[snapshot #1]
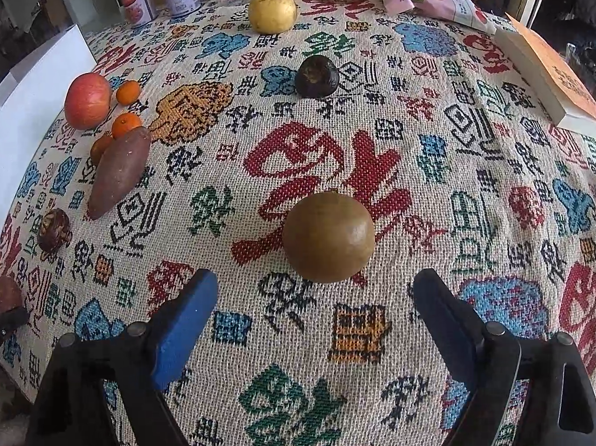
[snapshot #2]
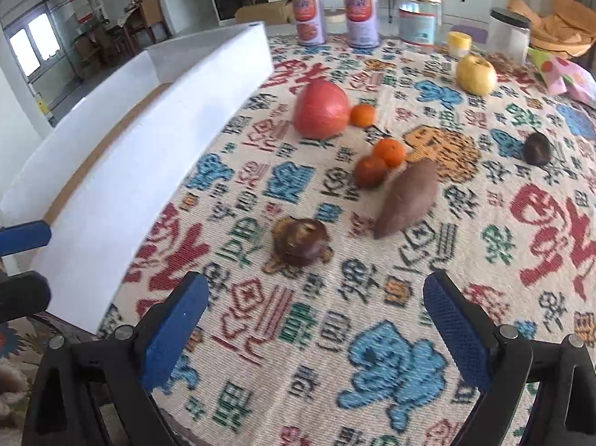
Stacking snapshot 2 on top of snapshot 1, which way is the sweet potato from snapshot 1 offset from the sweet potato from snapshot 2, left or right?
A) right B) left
B)
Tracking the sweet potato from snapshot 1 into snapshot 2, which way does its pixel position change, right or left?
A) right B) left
A)
